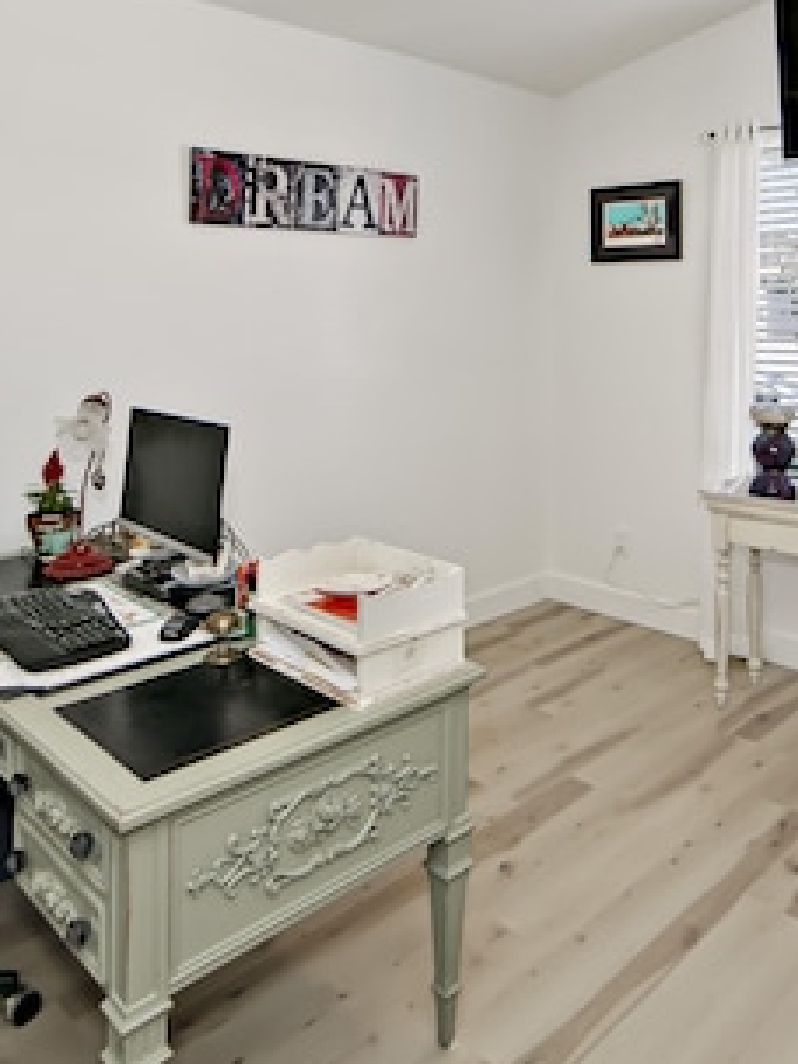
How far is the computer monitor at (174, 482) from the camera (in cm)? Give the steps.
Edge pixels: (185, 415), (171, 542)
Real size ≈ 30.7 cm
Apparent size = √((185 - 171)² + (542 - 415)²) = 128 px
Focal length ≈ 910 px
Depth = focal length × real size / apparent size = 910 × 30.7 / 128 = 218.3 cm
